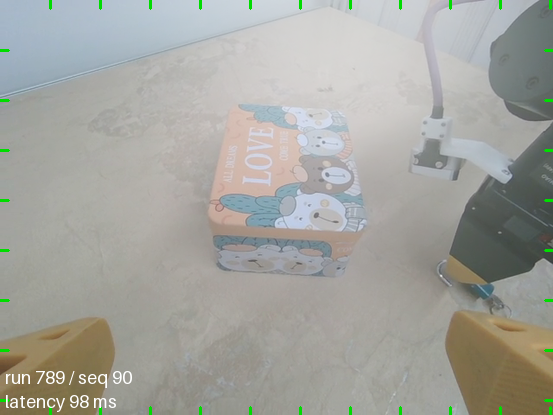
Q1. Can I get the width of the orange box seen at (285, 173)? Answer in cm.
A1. 13.0 centimeters

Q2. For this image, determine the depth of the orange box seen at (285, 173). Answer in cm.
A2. 30.5 centimeters

